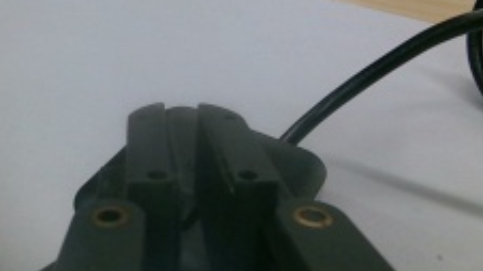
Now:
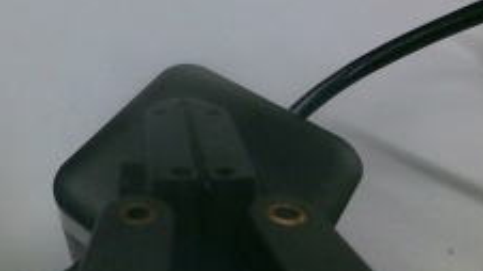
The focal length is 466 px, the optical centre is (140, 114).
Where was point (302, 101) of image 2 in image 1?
[289, 132]
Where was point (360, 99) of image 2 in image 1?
[345, 134]
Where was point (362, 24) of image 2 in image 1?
[342, 72]
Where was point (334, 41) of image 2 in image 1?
[318, 88]
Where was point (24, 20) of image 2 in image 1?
[46, 96]
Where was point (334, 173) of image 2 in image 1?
[300, 176]
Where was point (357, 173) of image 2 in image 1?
[321, 175]
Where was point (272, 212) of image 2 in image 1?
on the gripper
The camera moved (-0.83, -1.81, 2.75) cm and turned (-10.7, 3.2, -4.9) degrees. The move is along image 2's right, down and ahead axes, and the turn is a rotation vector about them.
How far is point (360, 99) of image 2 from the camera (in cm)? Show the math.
In image 1: (345, 134)
Lens distortion: small
With the camera's turn undone = (345, 134) rotated by (10.7, -3.2, 4.9) degrees = (317, 63)
Shift in x = 317 - 360 = -43 px
Pixels from centre = 317 - 140 = 177 px
Depth = (focal length · move right - pixels from centre · move ahead) / shift = (466 · (-0.83) - 177 · 2.75) / (-43) = (-386.78 - 486.75) / (-43) = -873.53 / (-43) = 20.3 cm
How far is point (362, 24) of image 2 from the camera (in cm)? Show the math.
In image 1: (342, 72)
Lens distortion: small
With the camera's turn undone = (342, 72) rotated by (10.7, -3.2, 4.9) degrees = (324, 1)
Shift in x = 324 - 362 = -38 px
Pixels from centre = 324 - 140 = 184 px
Depth = (focal length · move right - pixels from centre · move ahead) / shift = (466 · (-0.83) - 184 · 2.75) / (-38) = (-386.78 - 506) / (-38) = -892.78 / (-38) = 23.5 cm
